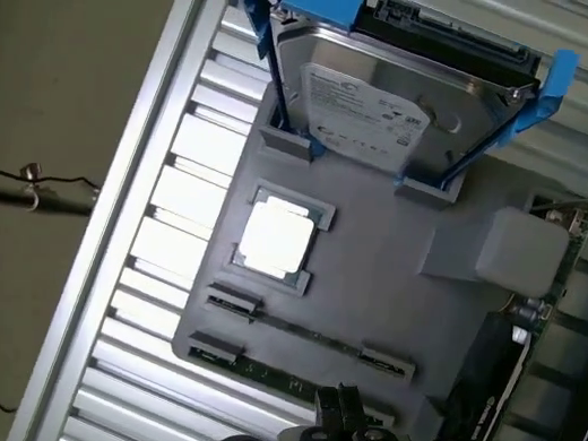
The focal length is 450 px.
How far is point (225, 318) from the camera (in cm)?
31.0
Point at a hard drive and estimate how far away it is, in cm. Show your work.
Position in the image: (405, 93)
Opposite edges: (274, 42), (501, 127)
Span in pixels = sqrt((501 - 274)^2 + (127 - 42)^2) = 242 px
Real span ≈ 9.7 cm
Depth = focal length * real span / span in pixels = 450 * 9.7 / 242 = 18.0 cm
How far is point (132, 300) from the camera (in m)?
0.322
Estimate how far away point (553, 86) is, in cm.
14.2
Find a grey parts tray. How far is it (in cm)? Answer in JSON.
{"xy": [349, 313], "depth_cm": 30.4}
